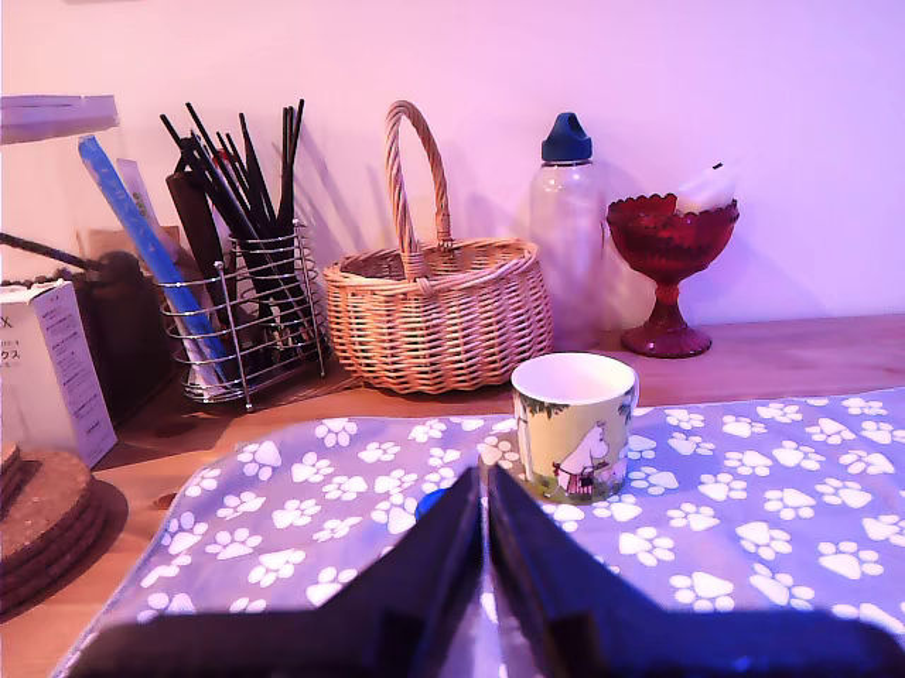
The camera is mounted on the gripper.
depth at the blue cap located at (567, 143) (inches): 25
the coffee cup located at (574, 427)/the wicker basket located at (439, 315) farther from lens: wicker basket
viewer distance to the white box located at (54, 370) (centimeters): 48
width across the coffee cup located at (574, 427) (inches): 3
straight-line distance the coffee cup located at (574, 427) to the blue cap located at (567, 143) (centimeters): 36
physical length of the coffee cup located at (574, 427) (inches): 4
